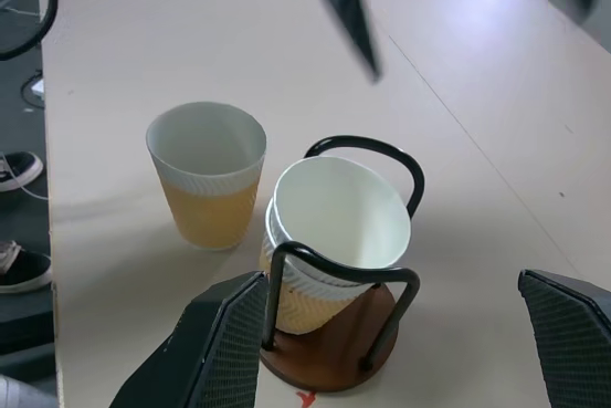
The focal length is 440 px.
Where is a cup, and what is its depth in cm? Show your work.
Position in the image: (204, 145)
Opposite edges: (193, 103), (241, 239)
Size in pixels = sqrt((241 - 193)^2 + (239 - 103)^2) = 144 px
True size: about 9.9 cm
Distance from the camera = focal length * true size / size in pixels = 440 * 9.9 / 144 = 30.2 cm
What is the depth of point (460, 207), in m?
0.406
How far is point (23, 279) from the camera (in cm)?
101.0
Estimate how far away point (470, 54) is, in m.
0.592
